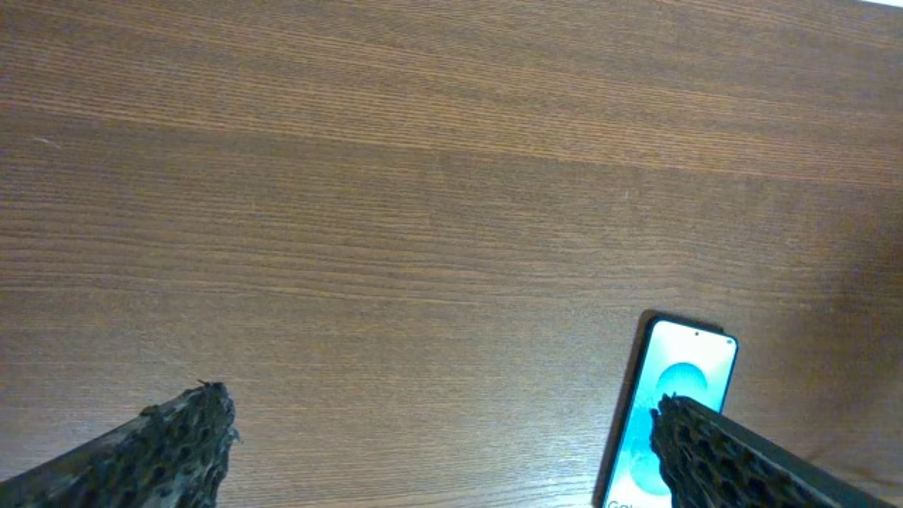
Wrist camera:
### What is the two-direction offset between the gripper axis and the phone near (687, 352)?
right 17.8 cm and down 14.5 cm

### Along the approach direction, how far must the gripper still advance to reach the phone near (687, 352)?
20.6 cm

